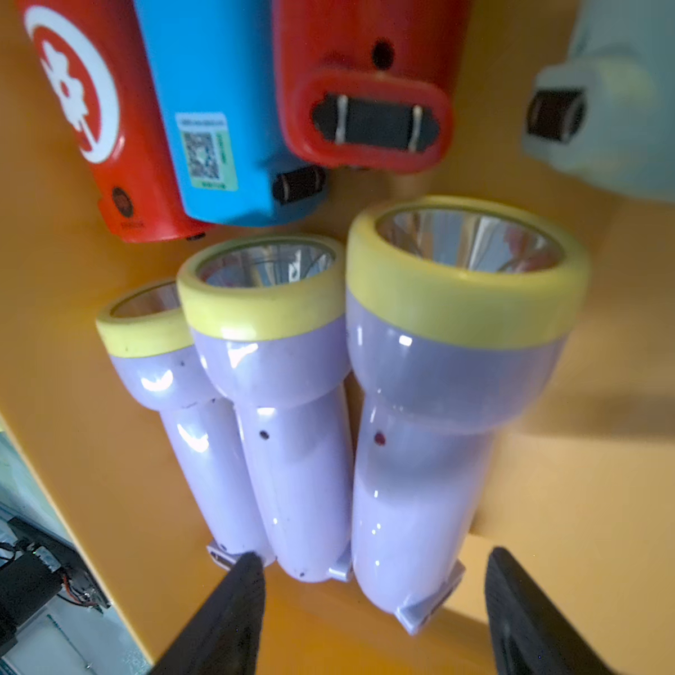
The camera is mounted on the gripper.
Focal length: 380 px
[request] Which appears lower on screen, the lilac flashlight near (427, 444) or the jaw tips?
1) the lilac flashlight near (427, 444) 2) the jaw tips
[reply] 2
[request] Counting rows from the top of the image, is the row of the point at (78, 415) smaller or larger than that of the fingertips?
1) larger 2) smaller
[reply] 2
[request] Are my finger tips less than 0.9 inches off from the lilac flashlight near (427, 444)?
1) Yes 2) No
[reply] 2
